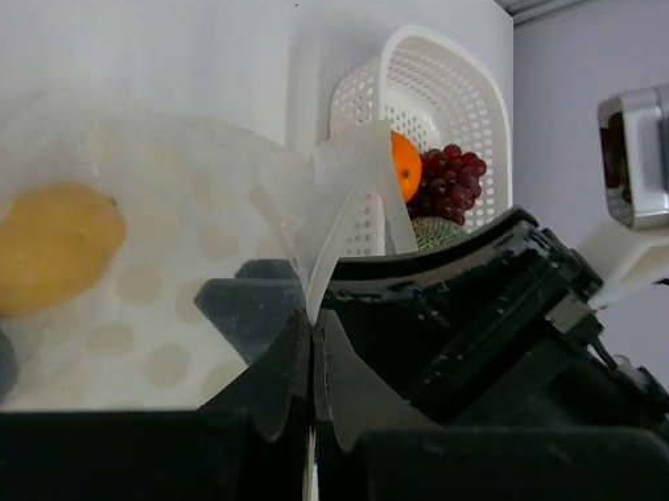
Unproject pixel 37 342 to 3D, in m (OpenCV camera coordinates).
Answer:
(-0.183, 0.056, 0.305)

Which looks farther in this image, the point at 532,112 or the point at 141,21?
the point at 532,112

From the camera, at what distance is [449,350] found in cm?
14.9

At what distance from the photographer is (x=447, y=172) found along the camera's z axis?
1.785 ft

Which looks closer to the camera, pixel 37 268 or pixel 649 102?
pixel 649 102

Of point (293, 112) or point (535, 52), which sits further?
point (535, 52)

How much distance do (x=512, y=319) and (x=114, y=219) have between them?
282mm

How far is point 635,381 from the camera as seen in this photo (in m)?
0.170

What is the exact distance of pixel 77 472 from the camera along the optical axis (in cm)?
3.1

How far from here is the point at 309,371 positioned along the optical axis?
0.100m

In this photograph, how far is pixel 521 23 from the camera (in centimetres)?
85.3

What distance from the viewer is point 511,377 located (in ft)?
0.480

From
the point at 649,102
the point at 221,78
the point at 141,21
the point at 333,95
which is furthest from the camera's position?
the point at 333,95

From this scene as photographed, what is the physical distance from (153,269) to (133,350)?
5.7 cm

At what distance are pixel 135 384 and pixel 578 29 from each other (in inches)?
31.41

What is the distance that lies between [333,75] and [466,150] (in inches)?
7.87

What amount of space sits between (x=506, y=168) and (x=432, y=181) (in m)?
0.118

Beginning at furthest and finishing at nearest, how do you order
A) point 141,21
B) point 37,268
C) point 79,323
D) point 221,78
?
point 221,78 > point 141,21 > point 79,323 > point 37,268

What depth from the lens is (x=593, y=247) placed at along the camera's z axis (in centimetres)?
16.6

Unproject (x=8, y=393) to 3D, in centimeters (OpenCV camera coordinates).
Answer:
(-19.2, 8.4, 29.1)

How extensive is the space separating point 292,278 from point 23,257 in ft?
0.684

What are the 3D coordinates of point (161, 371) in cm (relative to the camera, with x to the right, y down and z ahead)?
(-12.1, 8.5, 35.4)

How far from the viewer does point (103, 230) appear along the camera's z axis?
1.089 feet
